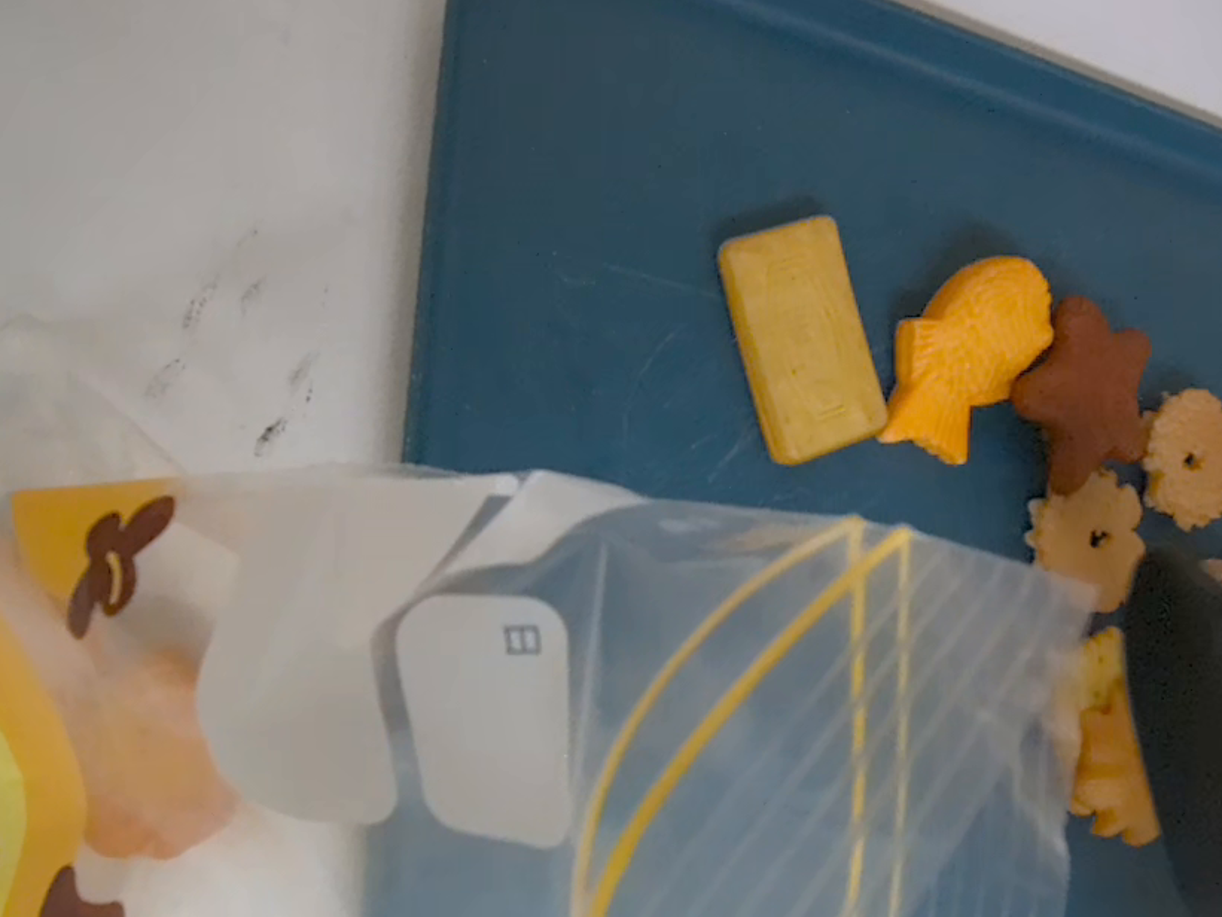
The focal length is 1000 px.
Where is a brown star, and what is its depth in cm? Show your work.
Position in the image: (1072, 393)
Opposite edges: (1048, 475), (1126, 331)
Apparent size = √((1126 − 1048)² + (475 − 331)²) = 164 px
Actual size ≈ 4.6 cm
Distance from the camera = focal length × actual size ÷ apparent size = 1000 × 4.6 ÷ 164 = 28.0 cm
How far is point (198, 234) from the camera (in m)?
0.220
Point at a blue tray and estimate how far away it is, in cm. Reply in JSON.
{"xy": [685, 96], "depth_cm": 25.9}
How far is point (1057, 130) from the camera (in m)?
0.303
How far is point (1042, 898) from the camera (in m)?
0.298
